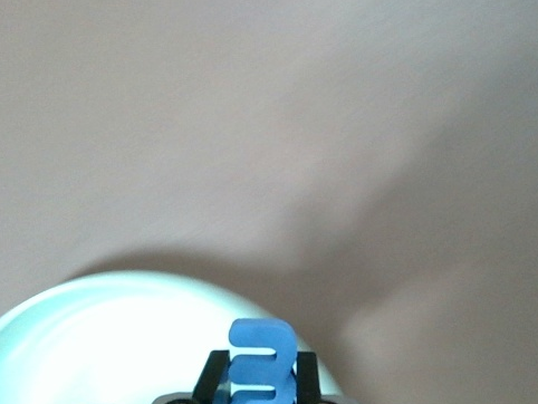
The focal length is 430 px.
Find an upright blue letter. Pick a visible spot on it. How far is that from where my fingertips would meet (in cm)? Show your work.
Where the fingertips would meet: at (262, 389), depth ≈ 16.4 cm
Upright blue letter: at (260, 372), depth ≈ 14.7 cm
Ahead = object depth − fingertip depth = 14.7 − 16.4 = -1.7 cm
Right of the fingertips ≈ 0.1 cm
Down from the fingertips ≈ -1.2 cm
Straight-line distance = √(ahead² + right² + down²) = √((-1.7)² + 0.1² + (-1.2)²) = 2.1 cm
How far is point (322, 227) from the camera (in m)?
0.20
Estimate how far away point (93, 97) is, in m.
0.21
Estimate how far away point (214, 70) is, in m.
0.20
